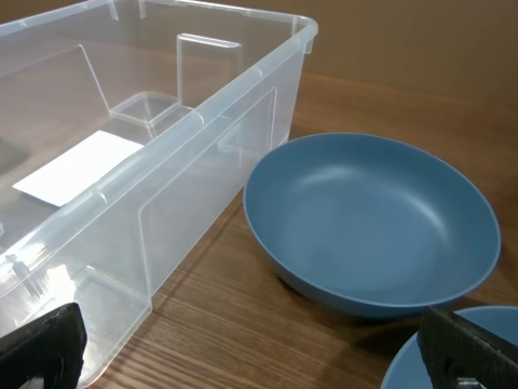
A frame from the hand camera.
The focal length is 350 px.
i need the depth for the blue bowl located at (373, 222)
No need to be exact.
0.33 m
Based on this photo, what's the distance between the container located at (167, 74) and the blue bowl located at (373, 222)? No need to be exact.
0.34 m
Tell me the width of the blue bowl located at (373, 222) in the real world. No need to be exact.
0.19 m
